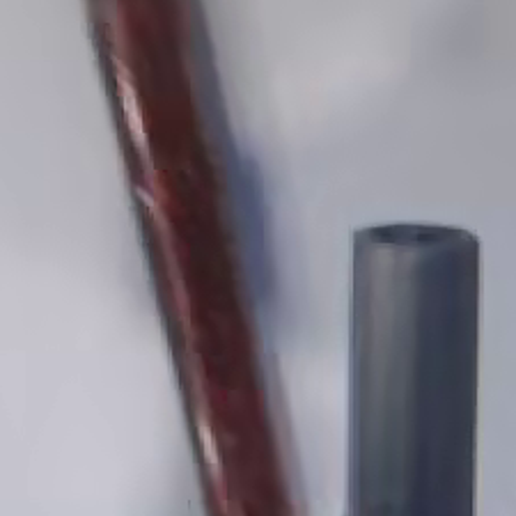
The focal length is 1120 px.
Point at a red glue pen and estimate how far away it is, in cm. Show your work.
Position in the image: (184, 260)
Endpoints: (152, 277), (237, 258)
Size in pixels = √((237 - 152)² + (277 - 258)²) = 87 px
Actual size ≈ 1.3 cm
Distance = focal length · actual size / size in pixels = 1120 · 1.3 / 87 = 16.7 cm
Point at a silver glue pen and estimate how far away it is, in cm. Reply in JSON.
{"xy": [411, 430], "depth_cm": 10.4}
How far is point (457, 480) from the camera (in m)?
0.107
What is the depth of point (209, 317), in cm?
17.2
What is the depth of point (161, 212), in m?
0.168
